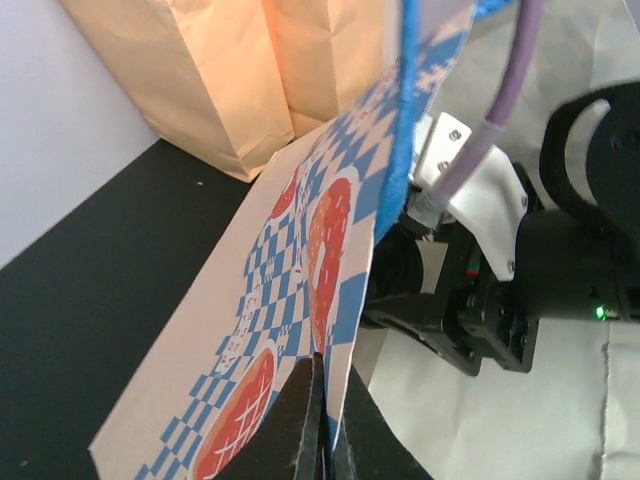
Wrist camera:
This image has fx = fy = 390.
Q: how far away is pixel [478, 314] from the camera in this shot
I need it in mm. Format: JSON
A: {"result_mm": 179}
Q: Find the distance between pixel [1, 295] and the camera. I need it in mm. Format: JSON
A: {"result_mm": 495}
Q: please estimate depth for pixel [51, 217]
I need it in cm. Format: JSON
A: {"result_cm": 55.7}
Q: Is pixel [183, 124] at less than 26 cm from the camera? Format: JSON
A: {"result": false}
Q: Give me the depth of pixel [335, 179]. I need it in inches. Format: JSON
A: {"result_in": 5.3}
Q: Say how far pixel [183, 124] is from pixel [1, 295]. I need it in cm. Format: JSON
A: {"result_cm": 32.1}
